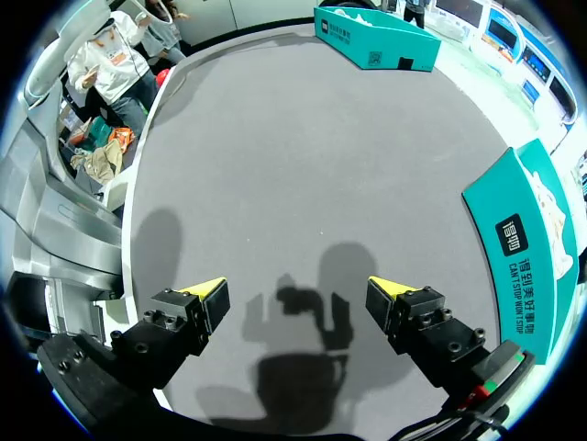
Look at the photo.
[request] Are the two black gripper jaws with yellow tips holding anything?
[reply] No, both grippers are empty.
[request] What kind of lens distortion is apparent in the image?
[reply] Wide-angle fisheye distortion with dark corners.
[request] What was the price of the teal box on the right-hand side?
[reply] The photo does not show its price.
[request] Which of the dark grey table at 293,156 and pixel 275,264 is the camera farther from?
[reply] The dark grey table at 293,156 lies farther out.
